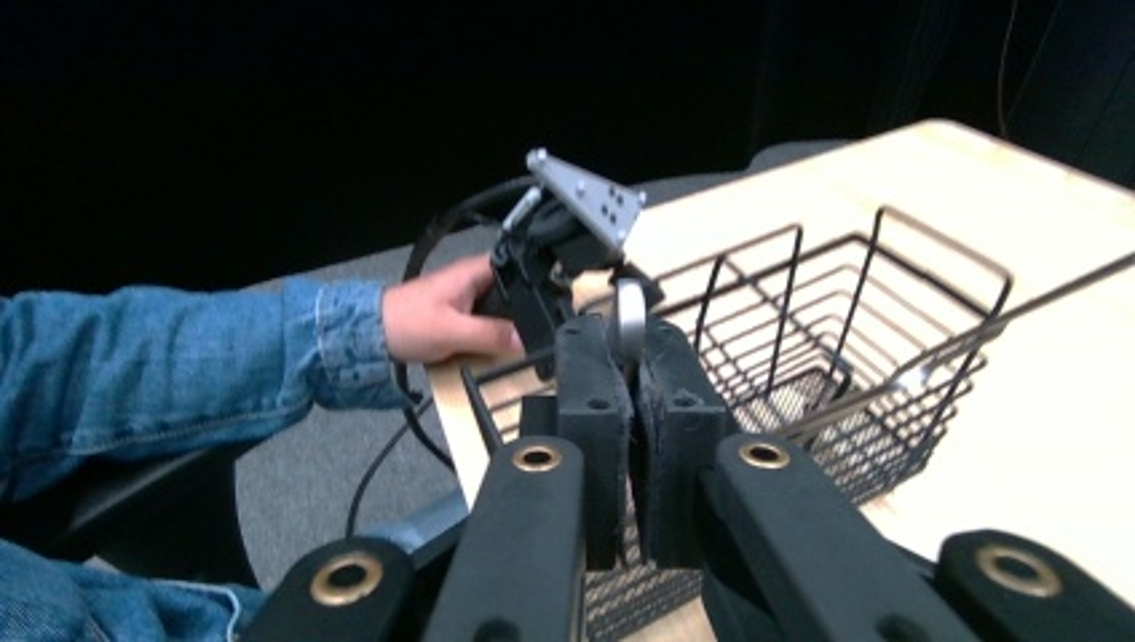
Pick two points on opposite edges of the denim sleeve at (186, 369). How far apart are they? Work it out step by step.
Actual size ≈ 10.4 cm
Endpoints: (171, 290), (201, 445)
Size in the image = √((201 − 171)² + (445 − 290)²) = 158 px
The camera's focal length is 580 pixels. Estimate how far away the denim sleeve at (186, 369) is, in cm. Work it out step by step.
Depth = focal length × actual size / size in the image = 580 × 10.4 / 158 = 38.2 cm
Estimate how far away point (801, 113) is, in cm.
150.4
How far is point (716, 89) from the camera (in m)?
1.405
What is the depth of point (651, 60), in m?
1.321
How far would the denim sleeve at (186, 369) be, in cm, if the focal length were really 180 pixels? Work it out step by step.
Depth = focal length × actual size / size in the image = 180 × 10.4 / 158 = 11.8 cm
